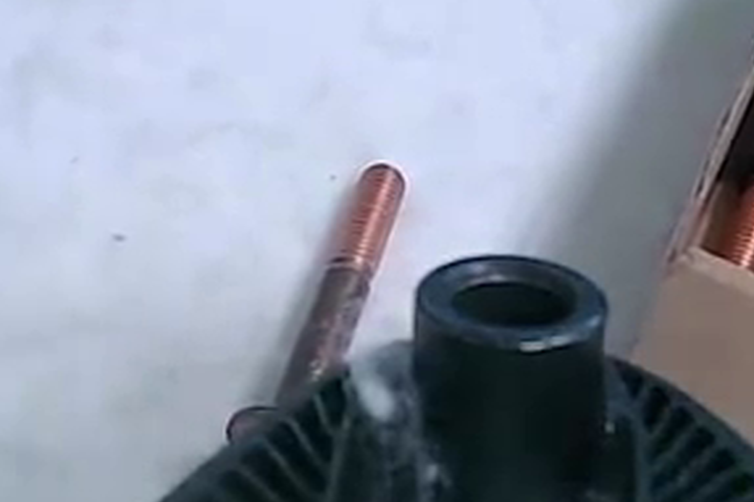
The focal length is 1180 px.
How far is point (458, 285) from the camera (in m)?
0.13
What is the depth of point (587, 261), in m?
0.23
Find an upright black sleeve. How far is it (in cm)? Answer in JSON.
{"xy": [508, 463], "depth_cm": 12.0}
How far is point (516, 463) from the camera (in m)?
0.12
